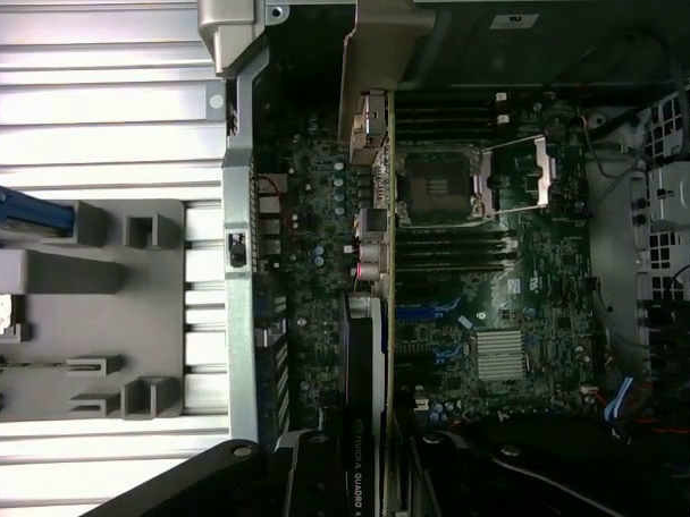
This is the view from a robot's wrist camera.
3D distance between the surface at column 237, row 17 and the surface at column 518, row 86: 0.274 meters
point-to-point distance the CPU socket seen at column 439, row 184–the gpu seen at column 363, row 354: 0.304 meters
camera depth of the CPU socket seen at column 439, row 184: 0.419 meters
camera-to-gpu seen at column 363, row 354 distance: 0.144 meters
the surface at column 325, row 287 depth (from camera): 0.412 meters
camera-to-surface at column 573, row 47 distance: 0.357 meters
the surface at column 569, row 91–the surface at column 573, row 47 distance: 0.079 meters
